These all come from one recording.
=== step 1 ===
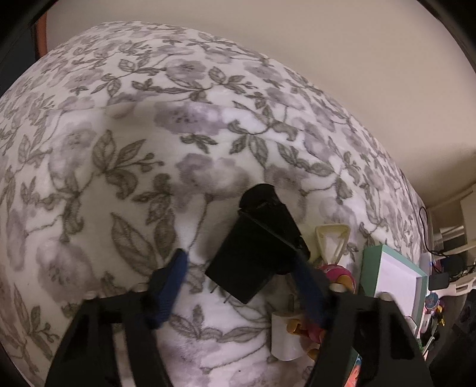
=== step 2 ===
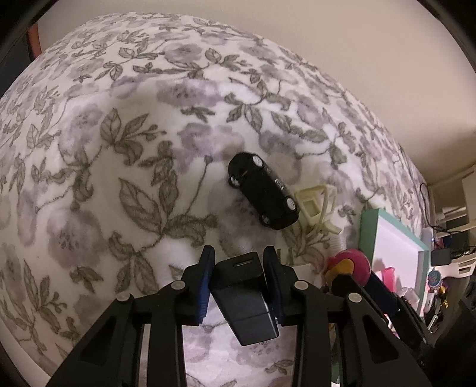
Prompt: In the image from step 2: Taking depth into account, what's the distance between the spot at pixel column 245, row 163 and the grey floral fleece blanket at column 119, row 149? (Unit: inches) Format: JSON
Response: {"estimate_in": 4.7}

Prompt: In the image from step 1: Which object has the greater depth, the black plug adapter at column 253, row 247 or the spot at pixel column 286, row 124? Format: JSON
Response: {"estimate": "spot at pixel column 286, row 124"}

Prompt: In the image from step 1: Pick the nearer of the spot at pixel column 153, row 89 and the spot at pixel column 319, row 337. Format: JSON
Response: {"estimate": "spot at pixel column 319, row 337"}

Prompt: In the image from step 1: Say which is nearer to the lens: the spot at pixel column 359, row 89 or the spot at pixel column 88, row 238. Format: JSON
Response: {"estimate": "spot at pixel column 88, row 238"}

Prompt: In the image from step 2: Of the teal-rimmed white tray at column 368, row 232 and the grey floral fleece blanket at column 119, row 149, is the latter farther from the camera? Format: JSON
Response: {"estimate": false}

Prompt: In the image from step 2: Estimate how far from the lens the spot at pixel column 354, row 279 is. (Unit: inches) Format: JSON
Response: {"estimate_in": 3.7}

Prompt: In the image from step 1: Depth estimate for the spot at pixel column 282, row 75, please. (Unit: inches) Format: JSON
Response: {"estimate_in": 10.7}

